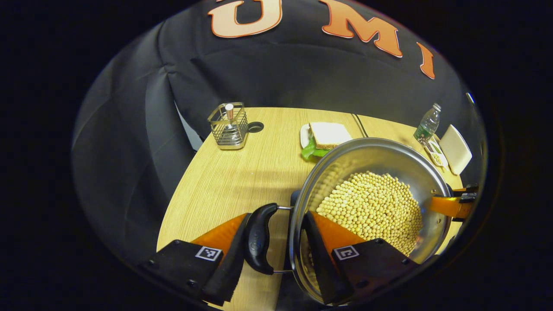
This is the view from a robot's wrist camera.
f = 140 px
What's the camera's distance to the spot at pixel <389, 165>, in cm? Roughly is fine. ~18 cm
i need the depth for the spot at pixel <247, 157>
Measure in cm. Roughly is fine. ~28 cm
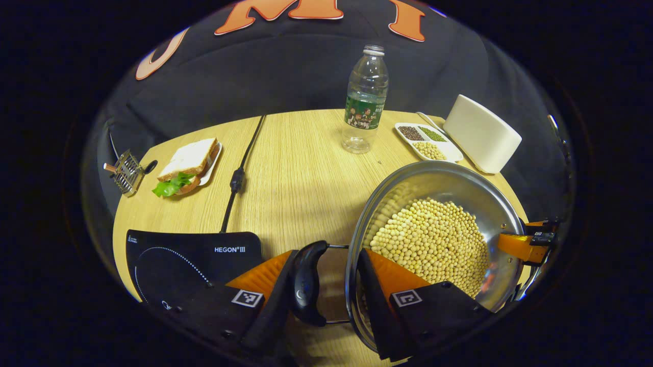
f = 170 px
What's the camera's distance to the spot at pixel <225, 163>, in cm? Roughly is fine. ~26 cm
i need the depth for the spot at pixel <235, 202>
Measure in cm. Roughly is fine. ~20 cm
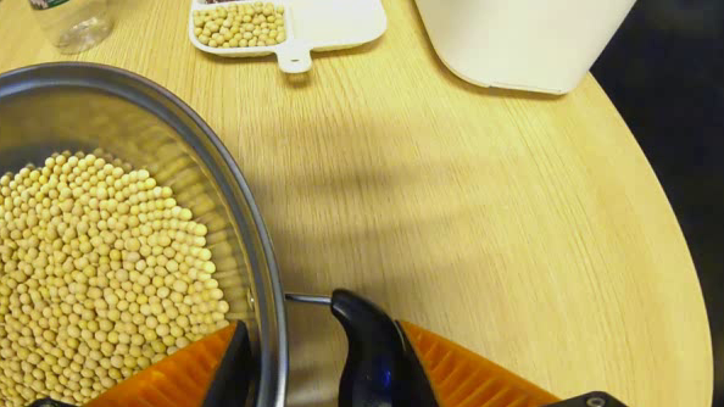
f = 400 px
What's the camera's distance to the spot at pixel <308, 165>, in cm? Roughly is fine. ~26 cm
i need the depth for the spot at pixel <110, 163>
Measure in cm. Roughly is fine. ~20 cm
